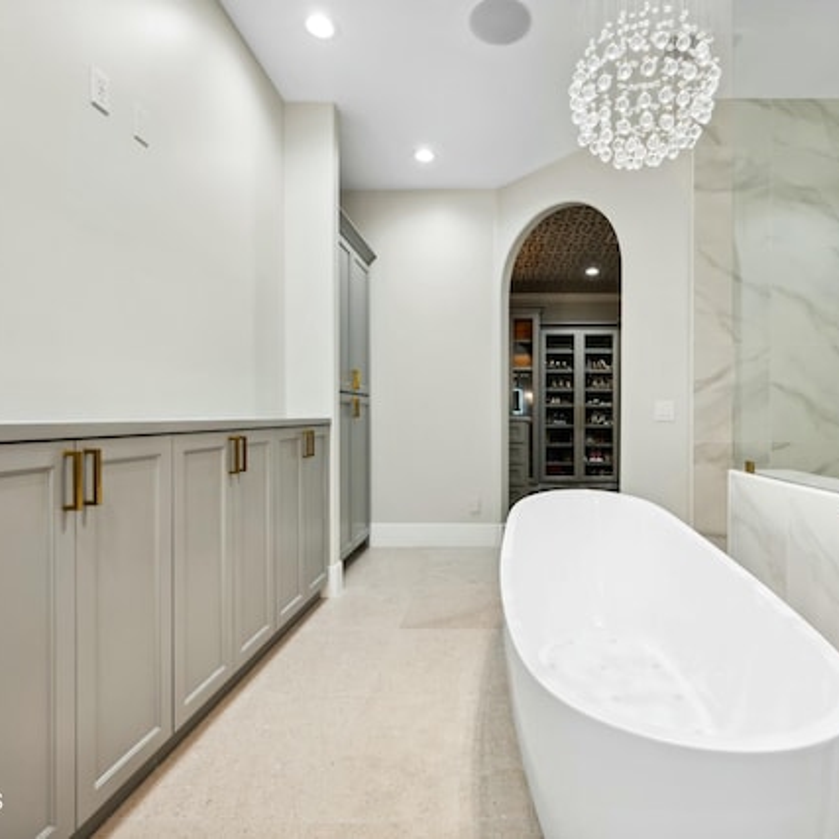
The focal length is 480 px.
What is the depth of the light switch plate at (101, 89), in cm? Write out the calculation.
Edge pixels: (99, 69), (101, 114)
True span ~ 13.6 cm
Apparent span = sqrt((101 - 99)**2 + (114 - 69)**2) = 45 px
Depth = focal length * true span / apparent span = 480 * 13.6 / 45 = 145.1 cm
